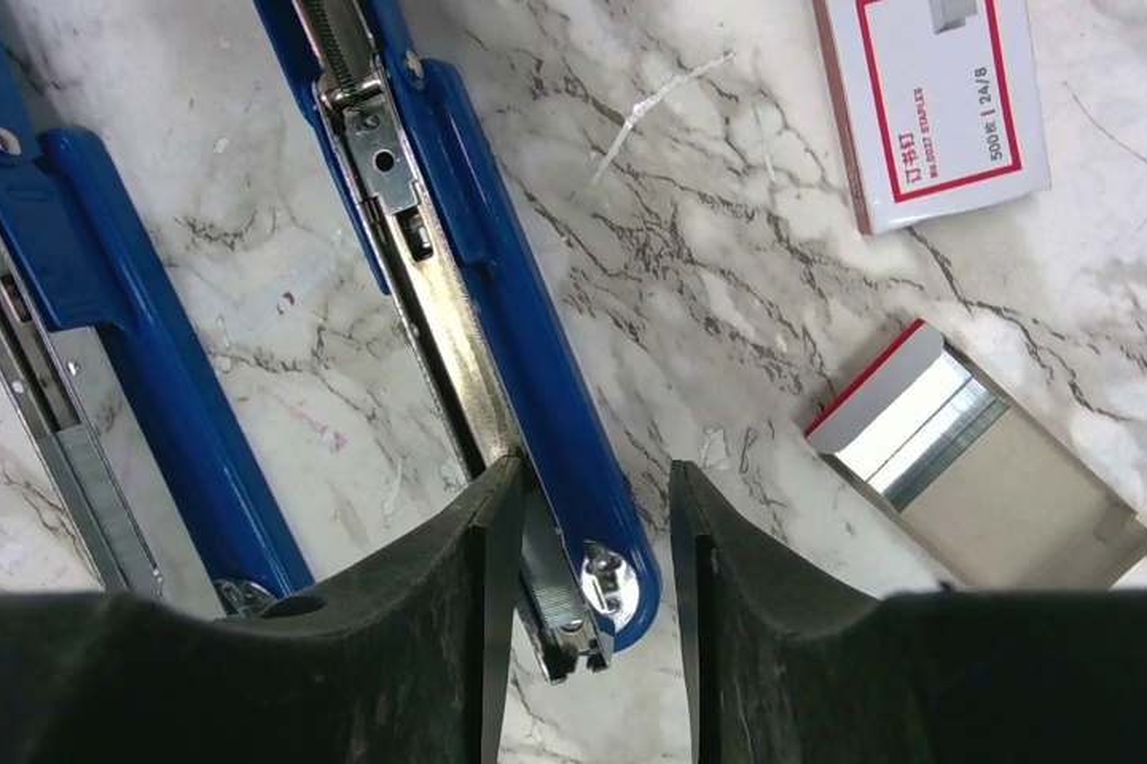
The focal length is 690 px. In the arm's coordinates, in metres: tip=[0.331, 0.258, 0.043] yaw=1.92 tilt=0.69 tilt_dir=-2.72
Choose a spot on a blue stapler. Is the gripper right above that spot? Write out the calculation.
Blue stapler: at (384, 102)
Spot straight below the gripper: (608, 447)
Gap right in the image ≈ -0.043 m
Gap up in the image ≈ 0.077 m
Image right, in the arm's axes = (cos(yaw), sin(yaw)) = (cos(1.92), sin(1.92)) = (-0.342, 0.940)
Image up, in the arm's axes = (-sin(yaw), cos(yaw)) = (-0.940, -0.342)
Move = gap right × image right + gap up × image up = -0.043 × (-0.342, 0.940) + 0.077 × (-0.940, -0.342) = (-0.058, -0.067) m
New position = tip + move = (0.331, 0.258) + (-0.058, -0.067) = (0.273, 0.191) m
Distance to move = √((-0.058)² + (-0.067)²) = 0.089 m
Lined up (within 0.02 m)? 0.089 ≥ 0.02, so no
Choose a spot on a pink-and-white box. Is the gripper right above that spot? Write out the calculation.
Pink-and-white box: at (927, 59)
Spot straight below the gripper: (608, 447)
Gap right in the image ≈ 0.068 m
Gap up in the image ≈ 0.086 m
Image right, in the arm's axes = (cos(yaw), sin(yaw)) = (cos(1.92), sin(1.92)) = (-0.342, 0.940)
Image up, in the arm's axes = (-sin(yaw), cos(yaw)) = (-0.940, -0.342)
Move = gap right × image right + gap up × image up = 0.068 × (-0.342, 0.940) + 0.086 × (-0.940, -0.342) = (-0.104, 0.035) m
New position = tip + move = (0.331, 0.258) + (-0.104, 0.035) = (0.227, 0.293) m
Distance to move = √((-0.104)² + 0.035²) = 0.110 m
Lined up (within 0.02 m)? 0.110 ≥ 0.02, so no
